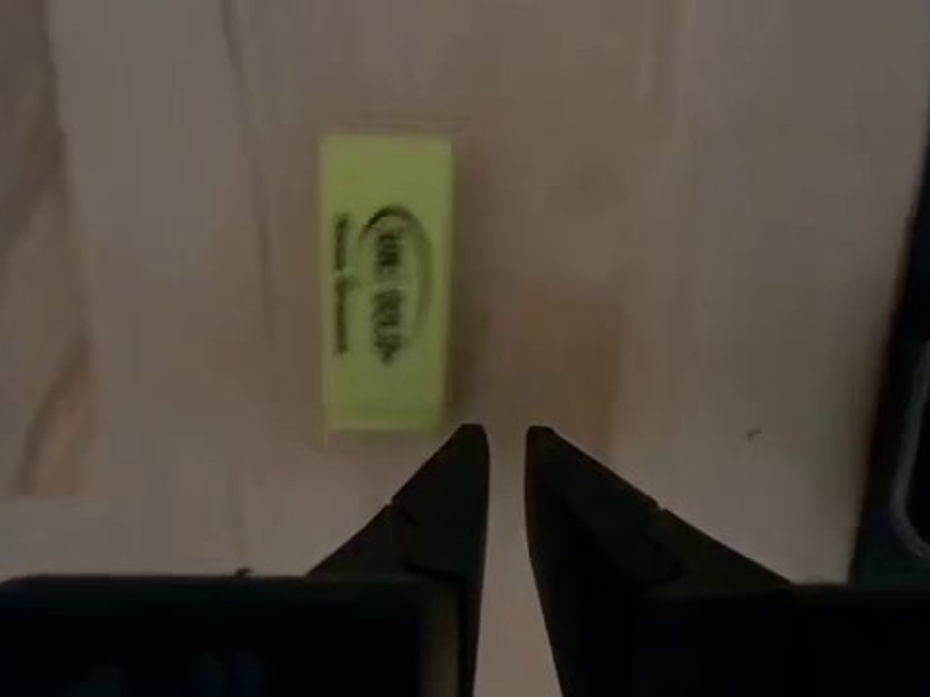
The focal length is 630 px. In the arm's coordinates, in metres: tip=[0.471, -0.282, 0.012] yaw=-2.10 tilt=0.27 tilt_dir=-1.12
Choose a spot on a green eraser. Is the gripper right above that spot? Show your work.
Green eraser: pixel (384, 221)
Spot straight below the gripper: (497, 442)
Offset right in the picture ~ -0.022 m
Offset up in the picture ~ 0.042 m
Picture right, in the arm's axes = (cos(yaw), sin(yaw)) = (cos(-2.10), sin(-2.10)) = (-0.505, -0.863)
Picture up, in the arm's axes = (-sin(yaw), cos(yaw)) = (0.863, -0.505)
Move = offset right * picture right + offset up * picture up = -0.022 * (-0.505, -0.863) + 0.042 * (0.863, -0.505) = (0.047, -0.002) m
Target = tip + move = (0.471, -0.282) + (0.047, -0.002) = (0.518, -0.284) m
Length of the move = sqrt(0.047**2 + (-0.002)**2) = 0.047 m
Lined up (within 0.02 m)? 0.047 >= 0.02, so no
